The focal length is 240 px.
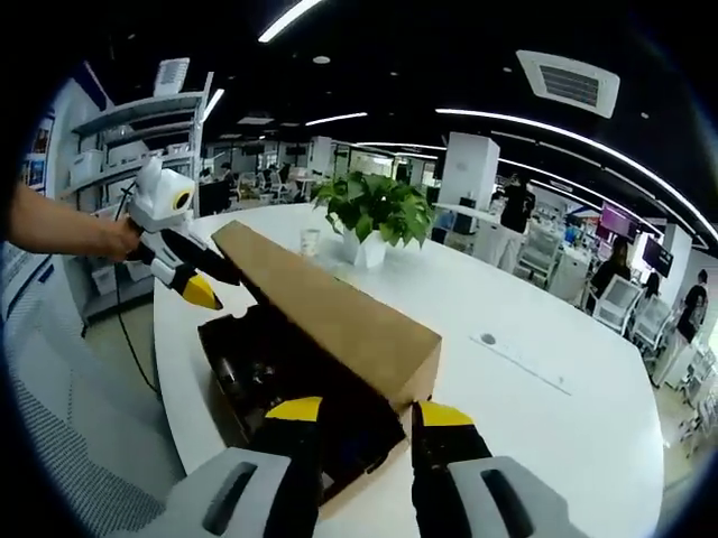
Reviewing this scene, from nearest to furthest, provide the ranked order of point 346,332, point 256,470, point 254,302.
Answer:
point 256,470 < point 346,332 < point 254,302

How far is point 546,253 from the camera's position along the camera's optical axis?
7.824 feet

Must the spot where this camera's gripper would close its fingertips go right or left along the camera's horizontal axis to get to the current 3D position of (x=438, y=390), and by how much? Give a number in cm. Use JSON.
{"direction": "right", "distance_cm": 10.2}

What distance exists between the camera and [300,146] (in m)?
5.764

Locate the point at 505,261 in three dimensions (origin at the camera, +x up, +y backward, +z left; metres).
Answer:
(0.375, -2.830, -1.848)

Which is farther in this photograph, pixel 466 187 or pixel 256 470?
pixel 466 187

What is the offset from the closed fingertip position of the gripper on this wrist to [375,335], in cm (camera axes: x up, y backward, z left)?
(3.2, 0.8, 0.8)

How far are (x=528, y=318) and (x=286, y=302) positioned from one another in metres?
0.708

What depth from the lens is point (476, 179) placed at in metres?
4.633

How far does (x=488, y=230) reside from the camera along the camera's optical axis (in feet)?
9.233

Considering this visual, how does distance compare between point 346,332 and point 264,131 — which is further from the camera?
point 264,131

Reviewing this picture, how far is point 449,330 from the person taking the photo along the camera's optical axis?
20.13 inches

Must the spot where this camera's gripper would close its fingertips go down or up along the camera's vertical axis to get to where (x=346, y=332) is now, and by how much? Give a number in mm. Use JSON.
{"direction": "up", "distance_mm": 33}

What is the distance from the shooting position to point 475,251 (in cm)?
307.6

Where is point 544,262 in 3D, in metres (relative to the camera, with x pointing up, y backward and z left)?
(0.338, -2.412, -2.235)

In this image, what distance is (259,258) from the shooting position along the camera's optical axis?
0.611 ft

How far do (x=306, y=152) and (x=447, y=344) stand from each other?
7.088 metres

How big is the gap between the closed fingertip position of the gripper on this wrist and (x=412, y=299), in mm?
497

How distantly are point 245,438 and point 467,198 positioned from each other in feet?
18.174

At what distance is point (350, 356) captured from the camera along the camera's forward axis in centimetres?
10.9

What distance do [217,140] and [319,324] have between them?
23.370 ft

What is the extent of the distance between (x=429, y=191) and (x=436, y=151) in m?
1.214

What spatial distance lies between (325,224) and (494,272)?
2.843 feet

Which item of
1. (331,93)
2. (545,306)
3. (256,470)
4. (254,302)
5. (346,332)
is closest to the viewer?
(256,470)

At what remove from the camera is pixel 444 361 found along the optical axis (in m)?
0.419

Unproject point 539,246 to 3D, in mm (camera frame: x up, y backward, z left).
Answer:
(555, -2438, -2173)

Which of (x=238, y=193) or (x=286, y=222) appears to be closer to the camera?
(x=286, y=222)
